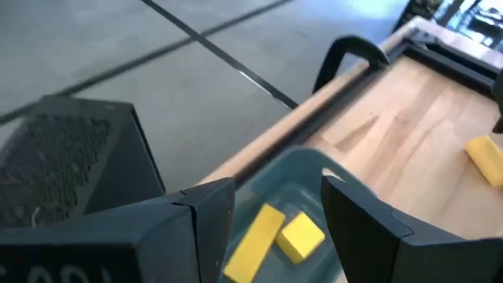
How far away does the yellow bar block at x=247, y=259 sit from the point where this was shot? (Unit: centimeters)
21.3 centimetres

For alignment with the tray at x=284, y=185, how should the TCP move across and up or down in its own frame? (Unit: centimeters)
2.2 centimetres right; 8.2 centimetres down

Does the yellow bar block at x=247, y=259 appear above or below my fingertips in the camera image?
Below

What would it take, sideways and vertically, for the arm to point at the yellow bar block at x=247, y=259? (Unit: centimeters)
1.6 centimetres left; 10.8 centimetres down

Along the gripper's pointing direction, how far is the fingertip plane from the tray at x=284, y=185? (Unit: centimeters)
14.9 centimetres

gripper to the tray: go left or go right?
Right

